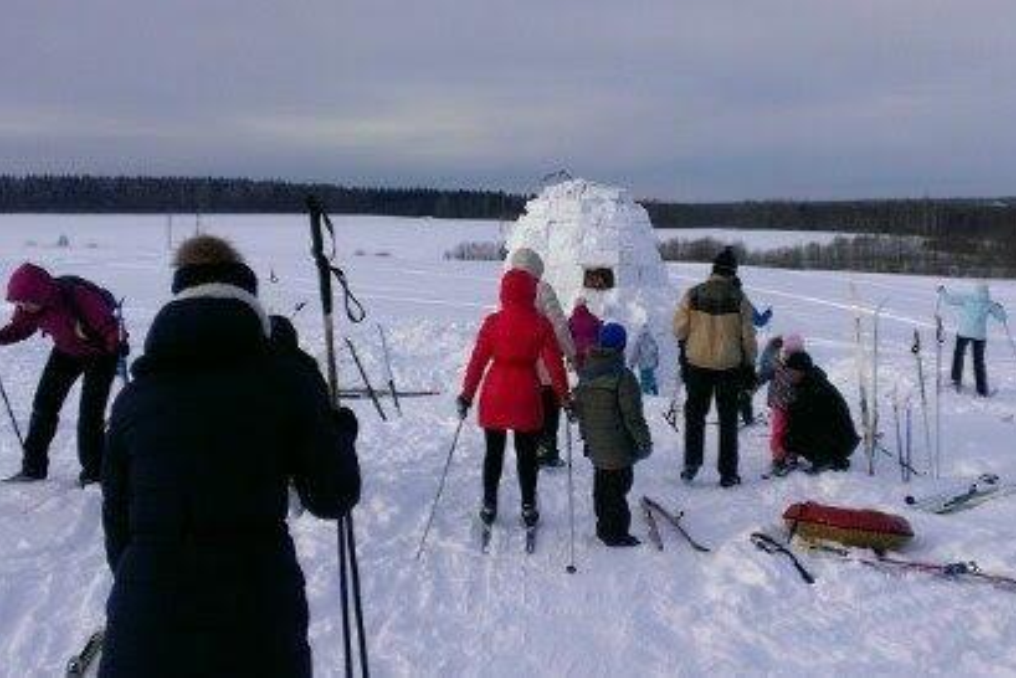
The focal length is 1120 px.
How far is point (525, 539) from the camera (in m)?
6.30
